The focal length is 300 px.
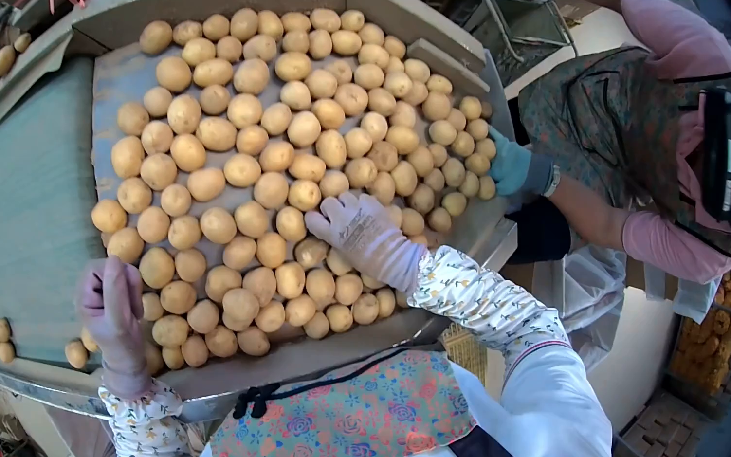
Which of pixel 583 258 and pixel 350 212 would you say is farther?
pixel 583 258

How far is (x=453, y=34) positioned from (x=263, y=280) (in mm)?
476

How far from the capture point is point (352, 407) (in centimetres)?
23.2

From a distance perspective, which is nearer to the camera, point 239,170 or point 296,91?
point 239,170

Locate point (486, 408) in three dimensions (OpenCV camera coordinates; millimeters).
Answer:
(114, 159, 221)

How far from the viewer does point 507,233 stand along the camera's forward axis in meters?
0.472

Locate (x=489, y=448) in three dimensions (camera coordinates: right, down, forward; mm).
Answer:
(101, 165, 170)

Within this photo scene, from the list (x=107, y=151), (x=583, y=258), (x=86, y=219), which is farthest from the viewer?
(x=583, y=258)

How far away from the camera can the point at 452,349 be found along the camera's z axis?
1.197 meters

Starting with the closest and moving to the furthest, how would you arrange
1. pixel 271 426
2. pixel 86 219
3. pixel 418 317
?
pixel 271 426 → pixel 86 219 → pixel 418 317

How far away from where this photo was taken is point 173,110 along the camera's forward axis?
300 mm

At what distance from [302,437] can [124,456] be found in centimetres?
24.2

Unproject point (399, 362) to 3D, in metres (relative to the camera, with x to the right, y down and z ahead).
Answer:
(0.038, 0.137, 0.287)

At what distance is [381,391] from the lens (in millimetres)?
250

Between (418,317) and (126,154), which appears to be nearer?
(126,154)

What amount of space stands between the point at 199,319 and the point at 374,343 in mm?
242

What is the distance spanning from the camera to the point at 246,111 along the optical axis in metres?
0.348

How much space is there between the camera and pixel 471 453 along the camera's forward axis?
0.566 ft

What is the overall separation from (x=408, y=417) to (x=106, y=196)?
0.453m

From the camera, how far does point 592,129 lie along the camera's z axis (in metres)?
0.567

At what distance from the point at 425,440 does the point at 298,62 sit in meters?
0.455

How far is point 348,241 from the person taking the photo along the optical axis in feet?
1.154

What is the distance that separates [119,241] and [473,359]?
4.545 feet
